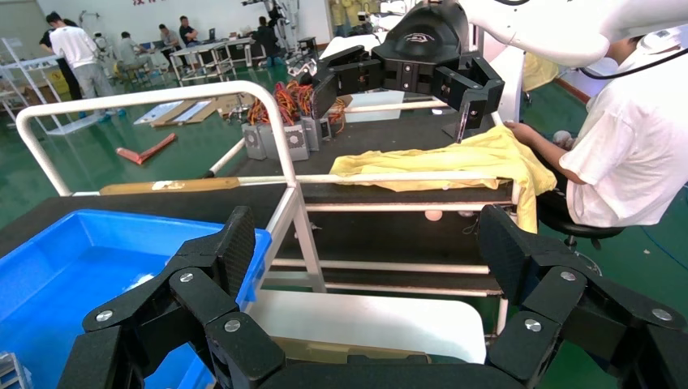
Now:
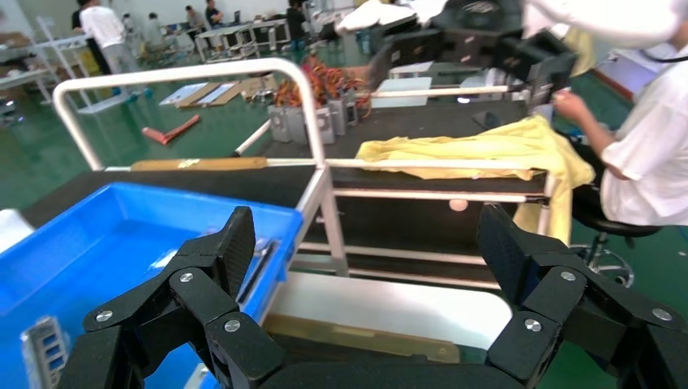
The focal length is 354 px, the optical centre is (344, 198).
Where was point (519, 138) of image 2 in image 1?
[486, 149]
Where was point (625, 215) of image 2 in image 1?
[589, 218]
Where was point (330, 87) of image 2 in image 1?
[303, 104]
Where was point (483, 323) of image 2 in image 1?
[455, 332]
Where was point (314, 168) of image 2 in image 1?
[285, 186]
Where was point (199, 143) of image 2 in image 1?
[176, 162]
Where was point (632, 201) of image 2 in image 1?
[594, 204]
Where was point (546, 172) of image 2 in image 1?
[512, 180]
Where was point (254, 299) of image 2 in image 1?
hidden
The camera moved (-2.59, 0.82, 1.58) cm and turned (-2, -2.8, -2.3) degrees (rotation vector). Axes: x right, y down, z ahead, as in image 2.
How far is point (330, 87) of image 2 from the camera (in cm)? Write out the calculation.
In image 1: (303, 104)
Lens distortion: small
Without the rotation = (303, 104) rotated by (2, 2.8, 2.3) degrees = (324, 90)
Shift in x = 324 - 330 = -6 px, too small to triangulate
Estimated depth ≈ 148.1 cm
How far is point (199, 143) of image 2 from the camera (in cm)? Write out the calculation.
In image 1: (176, 162)
Lens distortion: small
Without the rotation = (176, 162) rotated by (2, 2.8, 2.3) degrees = (198, 144)
Shift in x = 198 - 199 = -1 px, too small to triangulate
Estimated depth ≈ 395.4 cm
